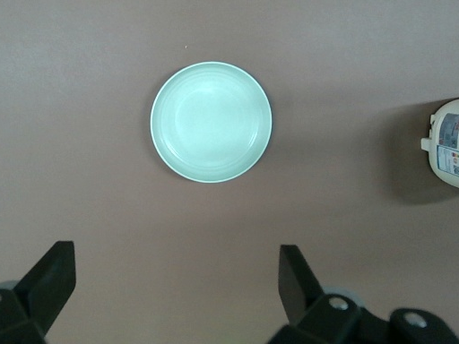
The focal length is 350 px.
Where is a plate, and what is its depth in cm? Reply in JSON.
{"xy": [211, 115], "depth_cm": 54.8}
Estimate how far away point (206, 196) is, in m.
0.57
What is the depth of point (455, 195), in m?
0.58
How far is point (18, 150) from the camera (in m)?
0.55
